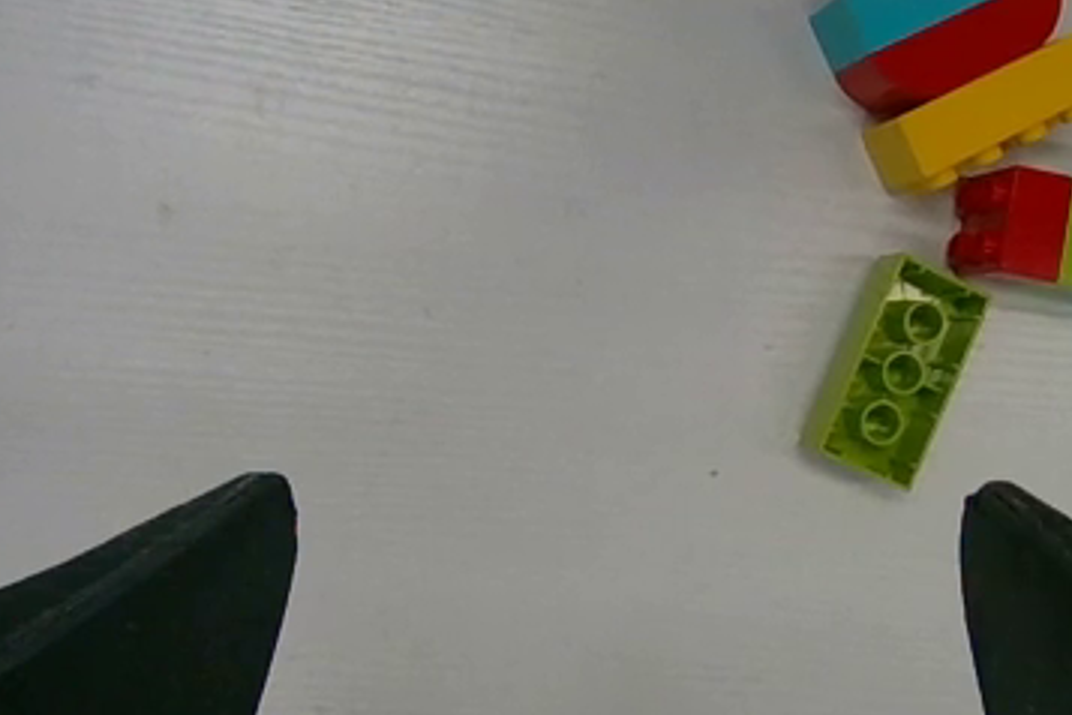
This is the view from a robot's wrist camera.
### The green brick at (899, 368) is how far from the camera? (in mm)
351mm

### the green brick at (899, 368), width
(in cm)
3.5cm

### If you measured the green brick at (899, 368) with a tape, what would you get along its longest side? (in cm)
6.3cm

